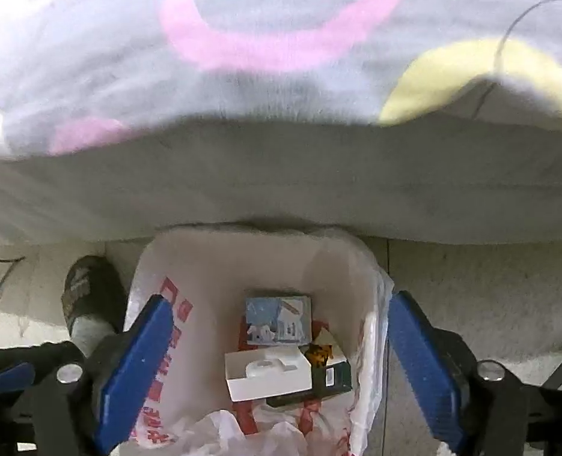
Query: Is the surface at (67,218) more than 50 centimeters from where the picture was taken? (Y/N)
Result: N.
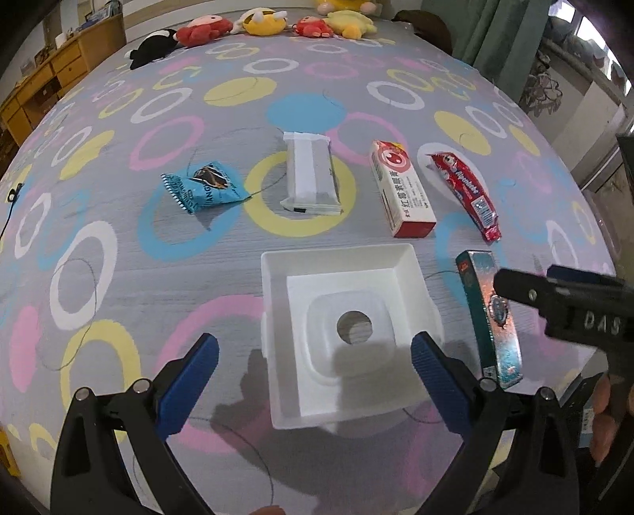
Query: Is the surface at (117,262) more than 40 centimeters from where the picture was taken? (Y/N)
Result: N.
